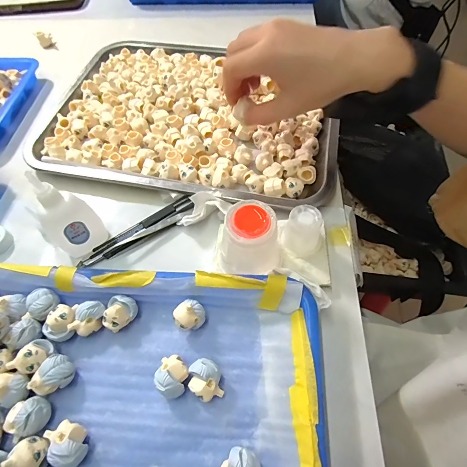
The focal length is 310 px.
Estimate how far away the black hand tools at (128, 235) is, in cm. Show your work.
Edges: (80, 267), (193, 201)
Physical size: about 12.9 cm
Apparent size = sqrt((193 - 80)^2 + (267 - 201)^2) = 131 px
Distance = focal length * physical size / apparent size = 310 * 12.9 / 131 = 30.5 cm
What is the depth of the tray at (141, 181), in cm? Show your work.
Edges: (31, 136), (337, 181)
Physical size: about 38.9 cm
Apparent size = sqrt((337 - 31)^2 + (181 - 136)^2) = 309 px
Distance = focal length * physical size / apparent size = 310 * 38.9 / 309 = 39.0 cm
